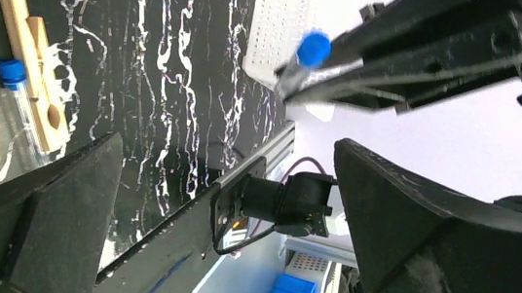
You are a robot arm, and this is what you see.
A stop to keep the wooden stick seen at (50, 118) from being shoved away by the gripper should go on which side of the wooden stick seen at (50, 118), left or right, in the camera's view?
left
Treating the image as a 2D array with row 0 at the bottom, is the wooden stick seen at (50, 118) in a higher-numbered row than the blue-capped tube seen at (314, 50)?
no
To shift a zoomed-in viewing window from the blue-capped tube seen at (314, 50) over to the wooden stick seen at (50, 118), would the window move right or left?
left
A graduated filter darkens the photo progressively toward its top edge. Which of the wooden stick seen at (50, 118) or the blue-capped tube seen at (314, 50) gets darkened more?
the blue-capped tube
